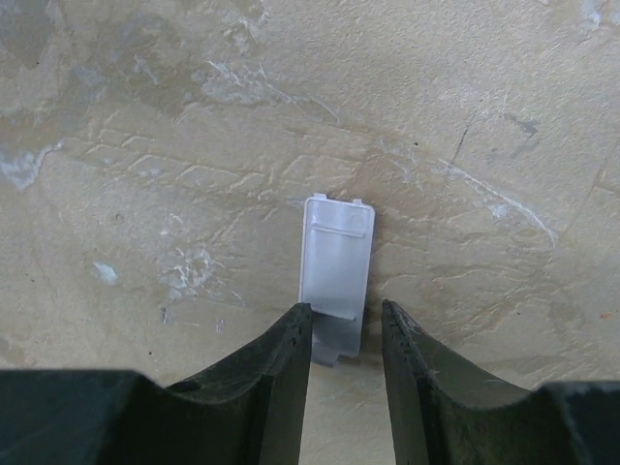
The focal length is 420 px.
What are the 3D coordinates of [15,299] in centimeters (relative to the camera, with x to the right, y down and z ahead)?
(-11.2, 2.6, 17.1)

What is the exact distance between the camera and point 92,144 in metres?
0.148

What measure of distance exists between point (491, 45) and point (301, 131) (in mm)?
63

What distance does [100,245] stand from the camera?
15.9cm

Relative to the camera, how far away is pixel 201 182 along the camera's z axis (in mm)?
147

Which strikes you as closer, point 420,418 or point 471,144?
point 420,418

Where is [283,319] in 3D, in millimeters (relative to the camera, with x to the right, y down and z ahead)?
(-7, 25, 122)

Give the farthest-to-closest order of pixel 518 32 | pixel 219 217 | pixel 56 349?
pixel 56 349 > pixel 219 217 > pixel 518 32

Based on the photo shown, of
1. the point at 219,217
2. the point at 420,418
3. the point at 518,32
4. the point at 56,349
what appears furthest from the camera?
the point at 56,349

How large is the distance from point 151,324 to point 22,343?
0.055 m

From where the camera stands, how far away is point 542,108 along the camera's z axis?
12.4cm

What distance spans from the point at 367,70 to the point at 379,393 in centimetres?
11.8

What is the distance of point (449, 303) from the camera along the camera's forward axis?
5.77 inches

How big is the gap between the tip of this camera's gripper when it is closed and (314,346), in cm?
1.9

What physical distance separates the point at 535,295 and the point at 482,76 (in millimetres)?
77

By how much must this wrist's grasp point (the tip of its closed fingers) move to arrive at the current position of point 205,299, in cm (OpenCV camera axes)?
(-5.0, -0.3, 1.2)

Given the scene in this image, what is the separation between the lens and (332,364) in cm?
15.7

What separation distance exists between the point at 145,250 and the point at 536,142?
138 millimetres

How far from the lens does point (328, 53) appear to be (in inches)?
5.08

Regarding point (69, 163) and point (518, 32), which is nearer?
point (518, 32)

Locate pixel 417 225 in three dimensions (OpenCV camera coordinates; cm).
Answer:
(3.6, -0.2, 14.0)

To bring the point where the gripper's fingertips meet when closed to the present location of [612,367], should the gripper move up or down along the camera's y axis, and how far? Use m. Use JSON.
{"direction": "down", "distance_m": 0.022}

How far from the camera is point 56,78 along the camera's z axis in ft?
0.471

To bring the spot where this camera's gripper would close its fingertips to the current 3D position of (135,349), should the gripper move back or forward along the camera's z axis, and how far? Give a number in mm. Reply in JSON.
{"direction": "forward", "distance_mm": 22}

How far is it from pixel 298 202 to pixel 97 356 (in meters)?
0.104

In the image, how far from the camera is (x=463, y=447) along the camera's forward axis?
0.157 feet
